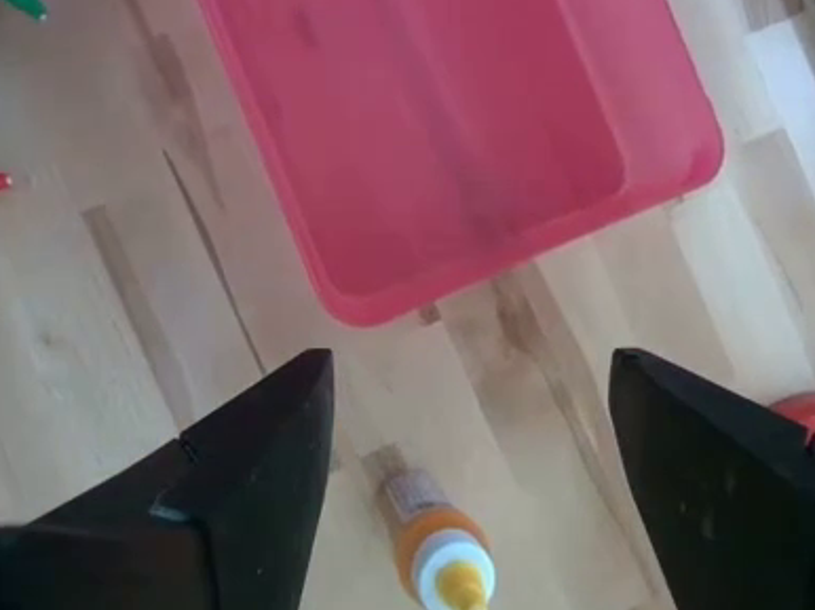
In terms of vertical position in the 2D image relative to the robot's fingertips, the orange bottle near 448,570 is further down.
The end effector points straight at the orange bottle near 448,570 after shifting 0.1 inches to the left and 4.6 inches down.
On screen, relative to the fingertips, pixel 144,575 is lower.
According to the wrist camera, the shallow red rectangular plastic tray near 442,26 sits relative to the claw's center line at 2.0 inches up.
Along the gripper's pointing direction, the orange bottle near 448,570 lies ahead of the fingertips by 3.3 inches.
